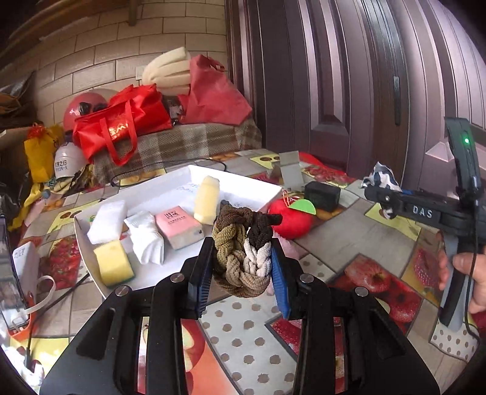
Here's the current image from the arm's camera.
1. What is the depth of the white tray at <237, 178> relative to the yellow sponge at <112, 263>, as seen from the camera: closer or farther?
Farther
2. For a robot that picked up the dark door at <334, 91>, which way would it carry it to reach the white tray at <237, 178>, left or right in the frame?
Left
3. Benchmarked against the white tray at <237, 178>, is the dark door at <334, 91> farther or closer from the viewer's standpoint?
Farther
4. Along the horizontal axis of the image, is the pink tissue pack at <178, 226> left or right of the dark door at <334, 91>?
Left
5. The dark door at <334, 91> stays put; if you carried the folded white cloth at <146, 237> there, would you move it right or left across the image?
Right
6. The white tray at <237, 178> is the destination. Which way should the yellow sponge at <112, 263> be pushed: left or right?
Right
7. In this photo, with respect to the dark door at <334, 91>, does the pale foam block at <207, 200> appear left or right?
Left
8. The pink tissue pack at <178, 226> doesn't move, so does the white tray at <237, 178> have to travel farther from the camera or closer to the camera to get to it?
Closer
